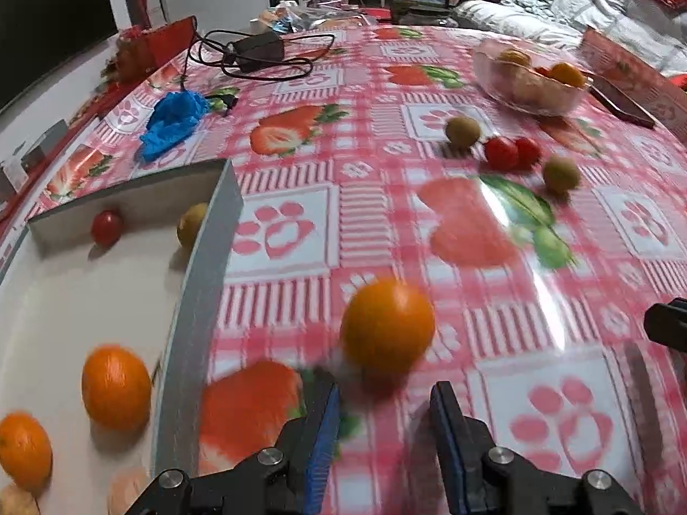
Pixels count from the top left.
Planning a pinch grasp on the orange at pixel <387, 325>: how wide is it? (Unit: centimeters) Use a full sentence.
Side to side, the width of the orange at pixel <387, 325> is about 3.2 centimeters.

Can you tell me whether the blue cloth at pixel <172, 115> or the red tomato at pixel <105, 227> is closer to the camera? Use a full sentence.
Out of the blue cloth at pixel <172, 115> and the red tomato at pixel <105, 227>, closest to the camera is the red tomato.

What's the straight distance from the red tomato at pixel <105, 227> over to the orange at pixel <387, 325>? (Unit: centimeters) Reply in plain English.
Straight-line distance, the red tomato at pixel <105, 227> to the orange at pixel <387, 325>: 20.0 centimeters.

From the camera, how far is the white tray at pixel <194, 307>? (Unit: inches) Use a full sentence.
In this image, the depth of the white tray at pixel <194, 307> is roughly 4.8 inches.

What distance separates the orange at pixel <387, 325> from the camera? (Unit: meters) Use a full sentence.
The distance between the lens and the orange at pixel <387, 325> is 0.111 meters.

